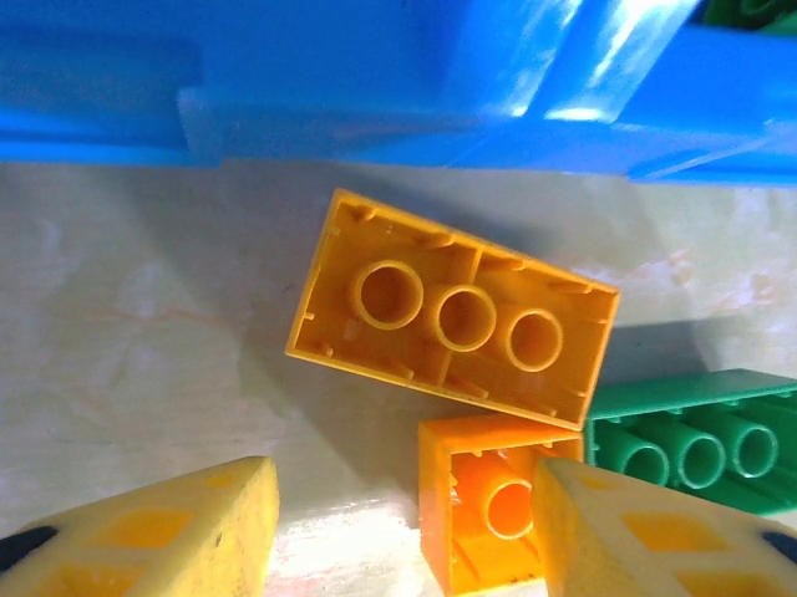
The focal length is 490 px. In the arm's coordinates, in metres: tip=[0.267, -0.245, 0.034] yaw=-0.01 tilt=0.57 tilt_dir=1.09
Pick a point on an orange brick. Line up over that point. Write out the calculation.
Orange brick: pixel (455, 312)
Spot straight below the gripper: (379, 422)
Error right in the image ≈ 0.013 m
Error up in the image ≈ 0.027 m
Image right, in the arm's axes = (cos(yaw), sin(yaw)) = (cos(-0.01), sin(-0.01)) = (1.000, -0.010)
Image up, in the arm's axes = (-sin(yaw), cos(yaw)) = (0.010, 1.000)
Move = error right × image right + error up × image up = 0.013 × (1.000, -0.010) + 0.027 × (0.010, 1.000) = (0.013, 0.027) m
New position = tip + move = (0.267, -0.245) + (0.013, 0.027) = (0.280, -0.218) m
Distance to move = √(0.013² + 0.027²) = 0.030 m
Lined up before moving (within 0.02 m)? 0.030 ≥ 0.02, so no
